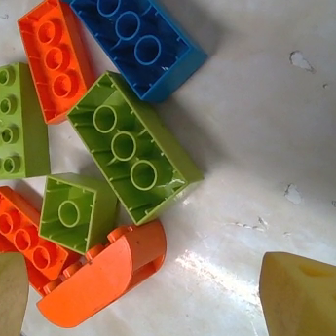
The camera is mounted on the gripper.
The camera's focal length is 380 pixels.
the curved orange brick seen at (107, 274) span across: 2.4 centimeters
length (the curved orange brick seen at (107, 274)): 6.8 centimeters
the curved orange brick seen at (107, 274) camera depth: 16.1 centimeters
